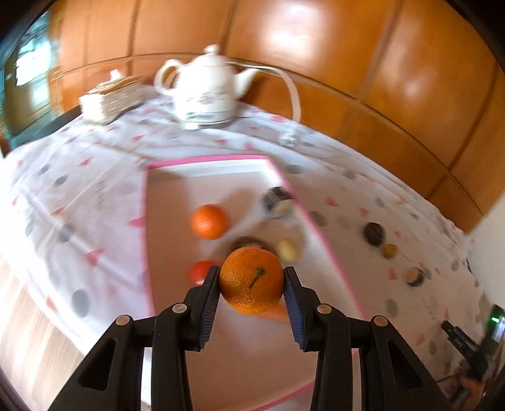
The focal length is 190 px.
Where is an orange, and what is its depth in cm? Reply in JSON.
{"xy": [251, 276], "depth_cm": 9.6}
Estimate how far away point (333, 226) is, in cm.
27.4
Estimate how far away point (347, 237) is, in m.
0.27
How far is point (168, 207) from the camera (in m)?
0.23
